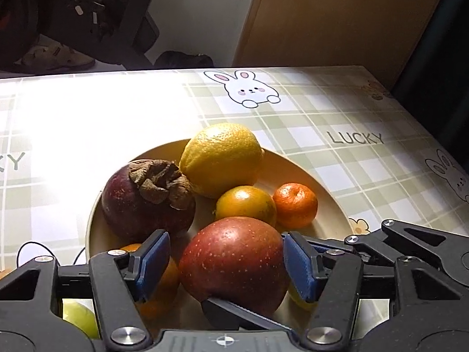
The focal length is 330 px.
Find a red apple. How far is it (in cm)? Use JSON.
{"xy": [233, 261], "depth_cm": 15.9}
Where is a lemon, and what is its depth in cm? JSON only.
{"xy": [244, 200], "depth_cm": 21.9}
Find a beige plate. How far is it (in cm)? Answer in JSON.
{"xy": [330, 223], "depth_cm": 26.1}
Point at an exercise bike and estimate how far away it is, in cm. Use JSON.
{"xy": [9, 7], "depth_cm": 81.3}
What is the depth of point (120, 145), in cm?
29.0
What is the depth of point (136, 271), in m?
0.101
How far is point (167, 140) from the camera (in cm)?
30.9
